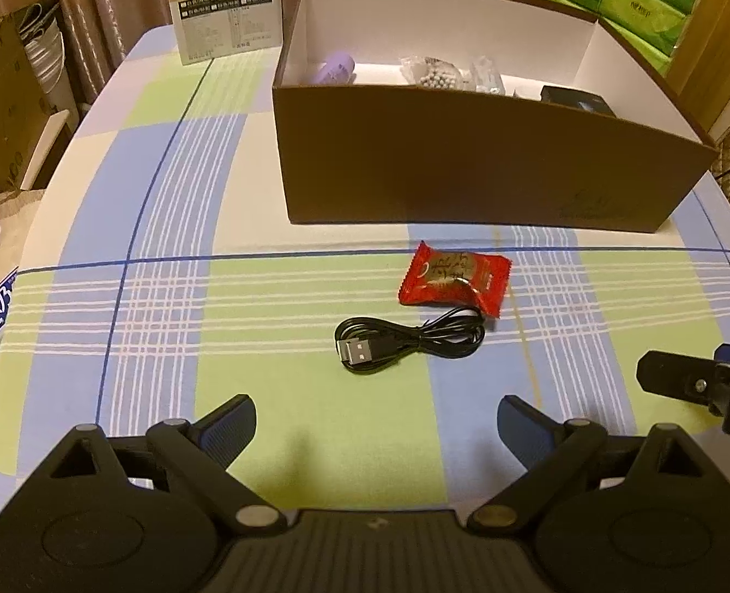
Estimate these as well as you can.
<question>Along the viewing direction, how far away is point 563,32? Roughly is fine.</question>
<answer>36 centimeters.</answer>
<question>Looking at this photo, what's the depth of point 651,270? Roughly is fine.</question>
<answer>30 centimeters.</answer>
<question>How far is point 72,154 beyond point 682,447 as seen from the camera? Roughly is fine.</question>
<answer>27 centimeters.</answer>
<question>Distance from camera to point 637,147: does it exceed 40 centimeters? True or false?</question>
<answer>False.</answer>
<question>If I'm looking through this camera, how far away is point 261,254? Roughly is fine.</question>
<answer>29 centimeters.</answer>
<question>Find the distance between point 604,11 and the camera. Roughly is fine.</question>
<answer>42 centimeters.</answer>
